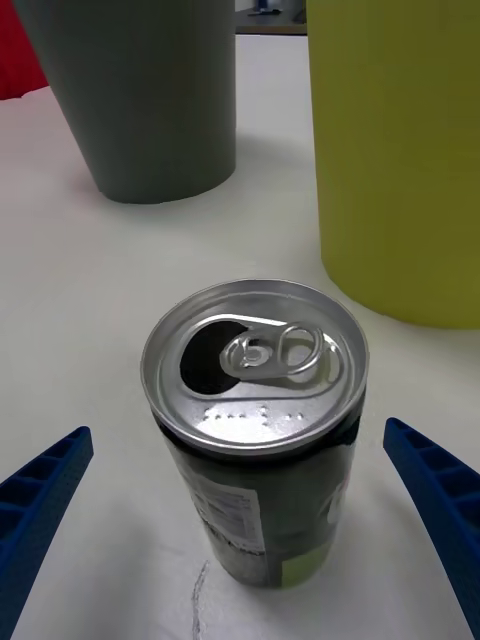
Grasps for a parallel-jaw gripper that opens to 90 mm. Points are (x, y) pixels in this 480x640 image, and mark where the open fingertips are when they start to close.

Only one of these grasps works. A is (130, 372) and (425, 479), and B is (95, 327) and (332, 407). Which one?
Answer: A

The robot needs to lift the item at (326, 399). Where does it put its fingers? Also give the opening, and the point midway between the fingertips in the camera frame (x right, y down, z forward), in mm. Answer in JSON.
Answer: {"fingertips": [[127, 428], [393, 414]], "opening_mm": 74, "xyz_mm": [6, 28, 109]}

